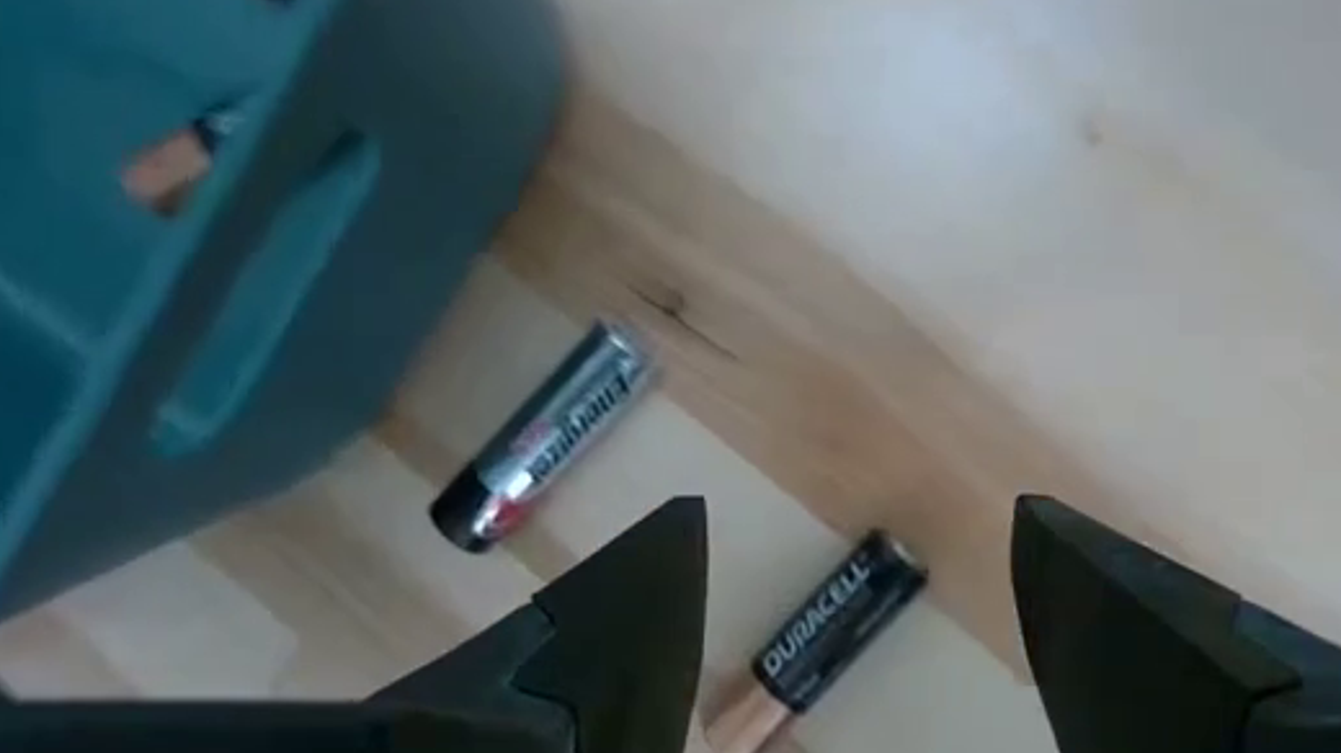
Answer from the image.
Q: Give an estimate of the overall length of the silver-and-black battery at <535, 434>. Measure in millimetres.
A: 52 millimetres
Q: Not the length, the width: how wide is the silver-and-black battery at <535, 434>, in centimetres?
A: 1.5 centimetres
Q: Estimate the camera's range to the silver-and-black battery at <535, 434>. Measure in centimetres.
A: 15.5 centimetres
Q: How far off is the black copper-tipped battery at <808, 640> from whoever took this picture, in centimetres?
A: 14.7 centimetres
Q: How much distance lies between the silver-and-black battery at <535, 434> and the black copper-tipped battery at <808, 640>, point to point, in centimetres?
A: 6.3 centimetres
